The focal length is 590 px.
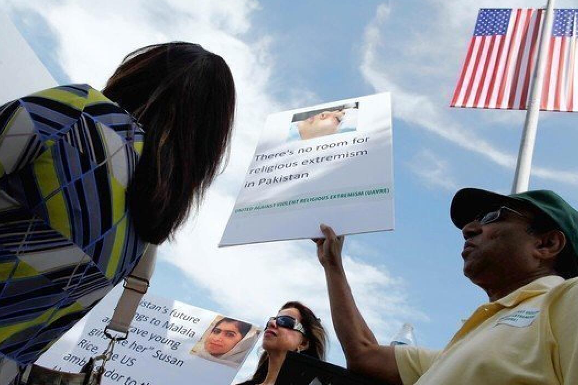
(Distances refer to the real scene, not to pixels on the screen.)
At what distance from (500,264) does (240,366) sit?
2.71 meters

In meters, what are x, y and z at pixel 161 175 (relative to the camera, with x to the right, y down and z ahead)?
(-0.33, -0.04, 1.50)

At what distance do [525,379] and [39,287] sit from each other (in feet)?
3.76

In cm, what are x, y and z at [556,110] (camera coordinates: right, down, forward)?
(327, -101, 727)

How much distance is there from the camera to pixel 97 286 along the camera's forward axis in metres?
1.42

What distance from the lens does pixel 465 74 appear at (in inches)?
312

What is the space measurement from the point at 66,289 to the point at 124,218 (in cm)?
21

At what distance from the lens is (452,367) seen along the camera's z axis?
1627 mm

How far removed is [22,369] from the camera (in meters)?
1.35

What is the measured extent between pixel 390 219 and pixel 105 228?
1.48 m

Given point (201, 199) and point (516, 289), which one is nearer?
point (201, 199)

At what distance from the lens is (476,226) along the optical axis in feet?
8.97

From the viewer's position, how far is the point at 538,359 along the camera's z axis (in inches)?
57.5

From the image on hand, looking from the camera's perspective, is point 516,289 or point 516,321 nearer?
point 516,321

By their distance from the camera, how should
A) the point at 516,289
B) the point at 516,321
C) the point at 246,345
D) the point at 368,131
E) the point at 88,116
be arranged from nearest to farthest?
the point at 88,116
the point at 516,321
the point at 516,289
the point at 368,131
the point at 246,345

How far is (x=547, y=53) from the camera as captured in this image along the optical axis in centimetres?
771

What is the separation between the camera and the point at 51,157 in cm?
122

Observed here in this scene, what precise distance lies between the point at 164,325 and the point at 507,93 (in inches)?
209

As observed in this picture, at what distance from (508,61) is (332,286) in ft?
20.5

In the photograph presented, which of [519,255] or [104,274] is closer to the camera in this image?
[104,274]

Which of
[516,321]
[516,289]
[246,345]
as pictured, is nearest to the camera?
[516,321]

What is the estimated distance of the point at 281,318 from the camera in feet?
13.5

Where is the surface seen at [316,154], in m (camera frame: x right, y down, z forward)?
(0.15, -0.20, 3.15)
